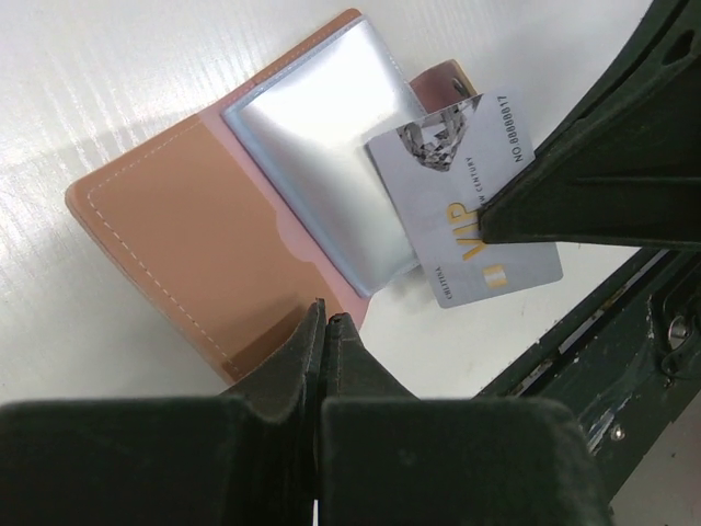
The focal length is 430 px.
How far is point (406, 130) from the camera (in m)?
0.16
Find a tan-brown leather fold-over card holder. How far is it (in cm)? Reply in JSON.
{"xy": [188, 214], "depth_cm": 13.0}
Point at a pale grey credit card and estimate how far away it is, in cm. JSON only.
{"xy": [444, 163], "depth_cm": 15.8}
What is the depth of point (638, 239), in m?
0.15
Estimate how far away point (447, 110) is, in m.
0.15
